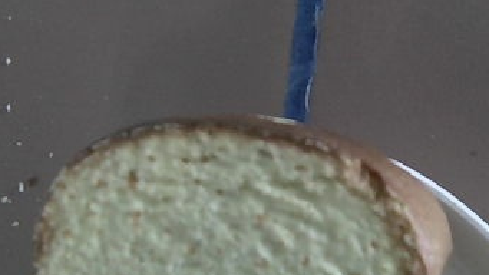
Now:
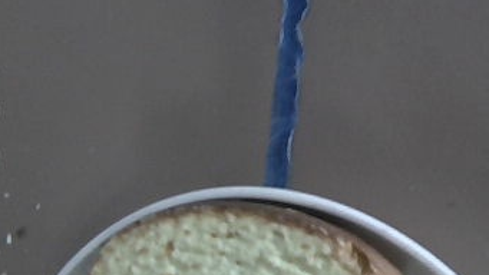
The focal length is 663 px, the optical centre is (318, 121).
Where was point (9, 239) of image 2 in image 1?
[21, 188]
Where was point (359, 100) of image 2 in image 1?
[379, 48]
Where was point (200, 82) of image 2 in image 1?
[217, 29]
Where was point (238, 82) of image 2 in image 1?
[257, 29]
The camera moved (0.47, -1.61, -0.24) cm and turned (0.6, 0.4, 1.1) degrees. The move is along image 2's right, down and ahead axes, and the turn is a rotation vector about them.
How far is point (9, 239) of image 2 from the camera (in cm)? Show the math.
In image 1: (21, 188)
Lens distortion: small
Corrected for the turn = (21, 188) rotated by (-0.6, -0.4, -1.1) degrees = (16, 201)
Parallax in y = 201 − 239 = -38 px
Pixels from centre = 201 − 121 = 80 px
Depth = (focal length × move down − pixels from centre × move ahead) / parallax = (663 × (-1.61) − 80 × (-0.24)) / (-38) = (-1067.43 − (-19.2)) / (-38) = -1048.23 / (-38) = 27.6 cm
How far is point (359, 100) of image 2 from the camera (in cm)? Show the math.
In image 1: (379, 48)
Lens distortion: small
Corrected for the turn = (379, 48) rotated by (-0.6, -0.4, -1.1) degrees = (373, 54)
Parallax in y = 54 − 100 = -46 px
Pixels from centre = 54 − 121 = -67 px
Depth = (focal length × move down − pixels from centre × move ahead) / parallax = (663 × (-1.61) − (-67) × (-0.24)) / (-46) = (-1067.43 − 16.08) / (-46) = -1083.51 / (-46) = 23.6 cm
